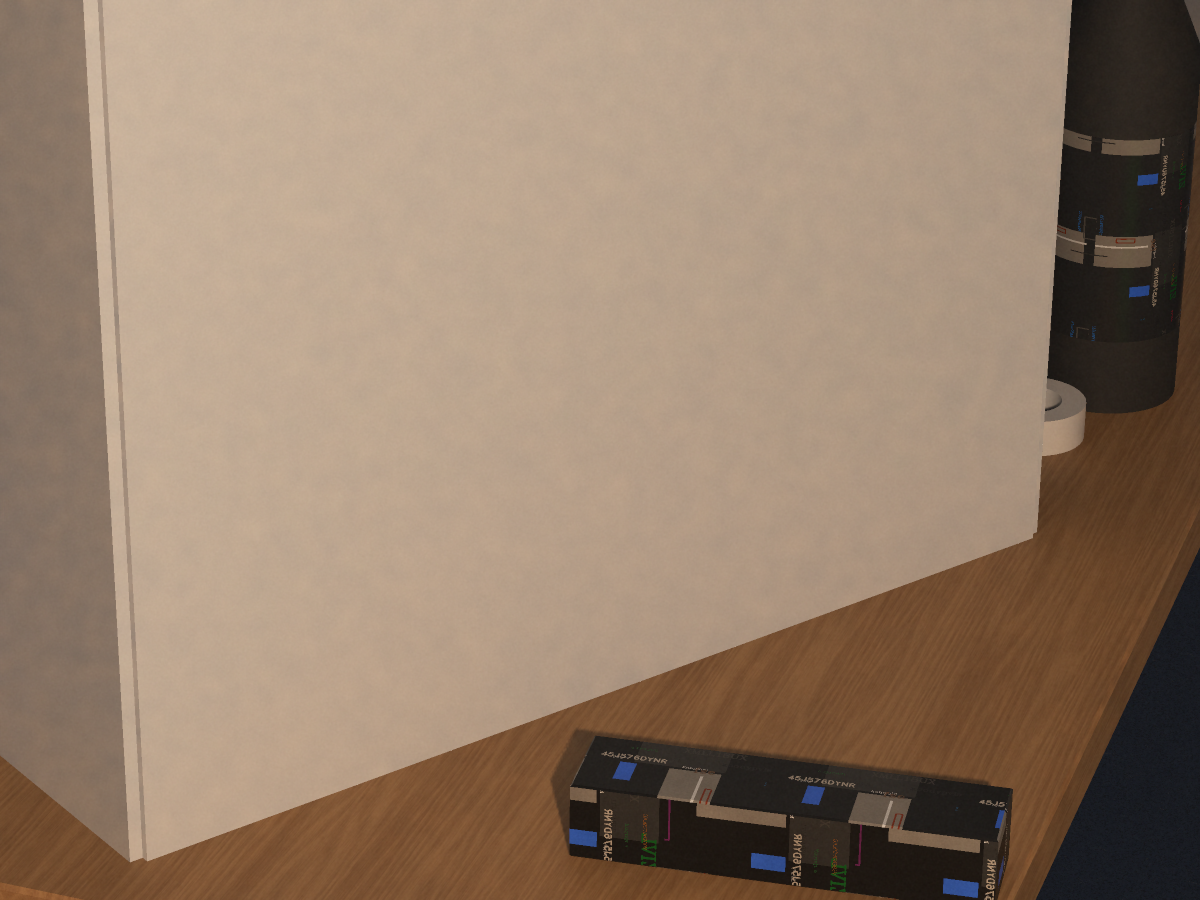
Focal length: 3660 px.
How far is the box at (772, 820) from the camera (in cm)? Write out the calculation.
Real size: about 17.7 cm
Endpoints: (570, 795), (1008, 850)
Size in pixels = sqrt((1008 - 570)^2 + (850 - 795)^2) = 441 px
Depth = focal length * real size / size in pixels = 3660 * 17.7 / 441 = 146.9 cm
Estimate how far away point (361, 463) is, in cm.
148.3
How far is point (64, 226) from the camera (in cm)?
138.7
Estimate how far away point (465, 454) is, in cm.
151.6
